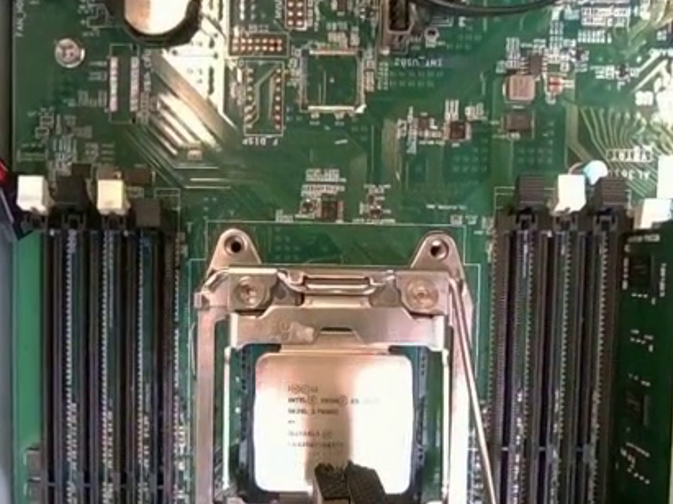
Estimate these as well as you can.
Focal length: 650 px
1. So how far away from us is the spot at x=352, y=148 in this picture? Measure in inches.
Roughly 7.2 in from the viewpoint.
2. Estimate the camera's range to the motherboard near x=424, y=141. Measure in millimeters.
Its depth is about 183 mm.
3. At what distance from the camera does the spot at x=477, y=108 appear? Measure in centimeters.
Roughly 18.4 cm from the viewpoint.
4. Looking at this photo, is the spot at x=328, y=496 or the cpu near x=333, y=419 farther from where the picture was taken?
The cpu near x=333, y=419, by depth.
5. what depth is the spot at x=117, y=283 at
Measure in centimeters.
17.3 cm or so.
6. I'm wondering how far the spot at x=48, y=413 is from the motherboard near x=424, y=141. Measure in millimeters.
It's about 130 mm.
